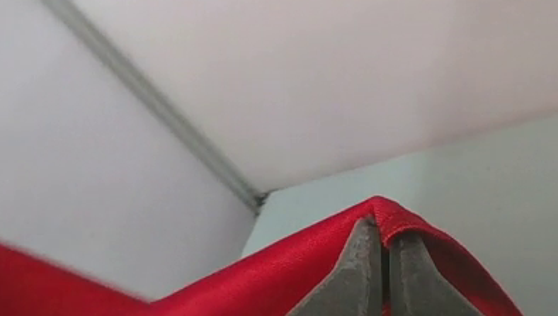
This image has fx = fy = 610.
Who is nearer to the camera, point (384, 278) or point (9, 223)?

Point (384, 278)

Give the depth of point (108, 211) relative to the camera.

1.101 metres

What is the Euclidean distance between point (142, 265) and point (293, 104)?

0.386 metres

